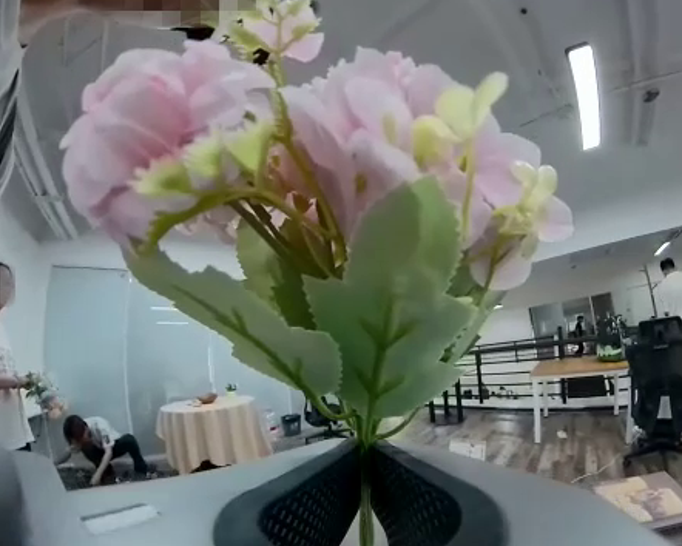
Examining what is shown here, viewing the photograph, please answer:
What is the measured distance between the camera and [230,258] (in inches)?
138.74

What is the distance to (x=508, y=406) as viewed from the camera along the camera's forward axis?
8.173 feet

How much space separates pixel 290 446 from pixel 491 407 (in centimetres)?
296.4

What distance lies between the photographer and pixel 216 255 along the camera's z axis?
3.427m

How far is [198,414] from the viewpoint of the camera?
1.631 m

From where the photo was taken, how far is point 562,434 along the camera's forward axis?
4.369ft

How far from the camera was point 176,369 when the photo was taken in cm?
246.6

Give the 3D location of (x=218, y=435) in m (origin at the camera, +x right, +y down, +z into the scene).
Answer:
(-1.109, 1.340, 1.605)

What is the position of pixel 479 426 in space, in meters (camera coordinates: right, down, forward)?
(1.676, 1.822, 2.137)

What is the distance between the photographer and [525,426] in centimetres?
178.1

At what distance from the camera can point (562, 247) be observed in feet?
7.646

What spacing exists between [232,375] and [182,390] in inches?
26.34

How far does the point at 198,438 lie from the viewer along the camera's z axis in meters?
1.546

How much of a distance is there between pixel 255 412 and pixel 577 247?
14.091 ft

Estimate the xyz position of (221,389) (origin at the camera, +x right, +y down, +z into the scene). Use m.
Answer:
(-1.615, 1.457, 2.675)
